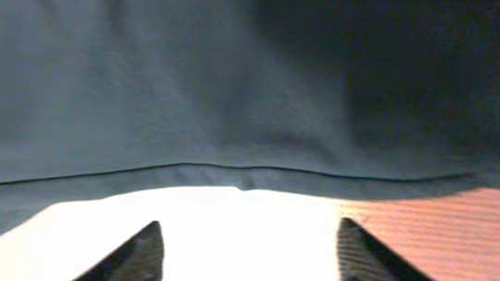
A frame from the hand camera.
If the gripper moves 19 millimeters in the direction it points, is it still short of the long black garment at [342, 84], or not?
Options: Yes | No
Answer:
Yes
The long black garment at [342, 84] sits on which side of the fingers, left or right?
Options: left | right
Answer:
right
